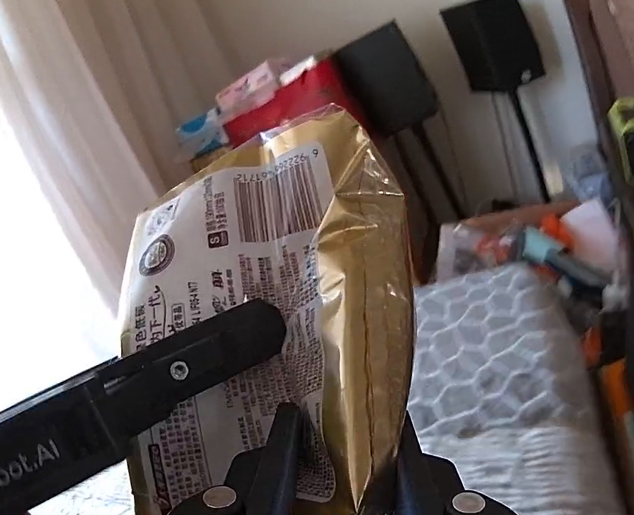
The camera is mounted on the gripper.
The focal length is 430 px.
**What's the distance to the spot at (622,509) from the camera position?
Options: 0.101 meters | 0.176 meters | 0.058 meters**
0.176 meters

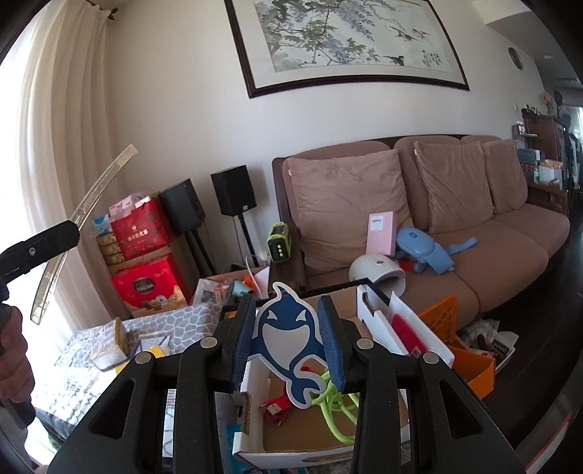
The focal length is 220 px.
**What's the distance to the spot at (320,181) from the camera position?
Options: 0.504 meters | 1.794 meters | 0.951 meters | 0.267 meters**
0.951 meters

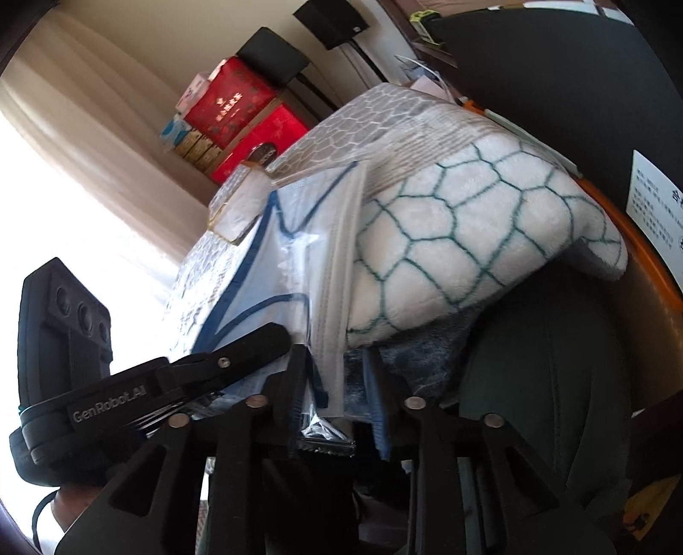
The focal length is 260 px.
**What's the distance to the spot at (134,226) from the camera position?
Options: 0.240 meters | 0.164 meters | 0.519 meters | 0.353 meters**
0.519 meters

